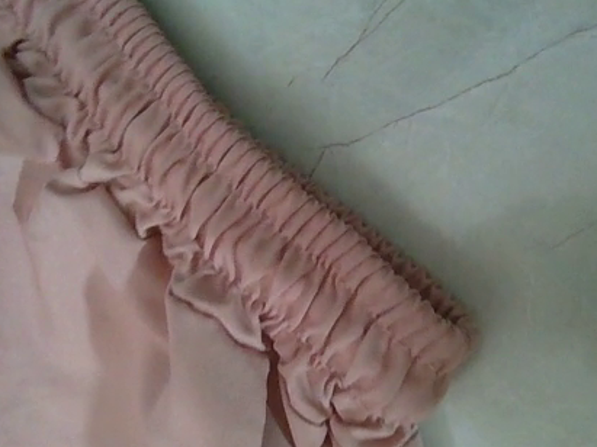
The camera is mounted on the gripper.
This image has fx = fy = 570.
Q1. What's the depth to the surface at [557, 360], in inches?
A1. The surface at [557, 360] sits about 4.4 in away.

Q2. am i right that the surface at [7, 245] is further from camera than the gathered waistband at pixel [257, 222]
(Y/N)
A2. Y

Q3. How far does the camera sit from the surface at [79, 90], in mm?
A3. It's 153 mm away.

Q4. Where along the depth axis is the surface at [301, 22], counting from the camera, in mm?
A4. I'd estimate 132 mm.

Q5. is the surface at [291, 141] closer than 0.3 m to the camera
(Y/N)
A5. Y

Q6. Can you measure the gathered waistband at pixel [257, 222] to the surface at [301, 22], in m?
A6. The distance is about 0.046 m.

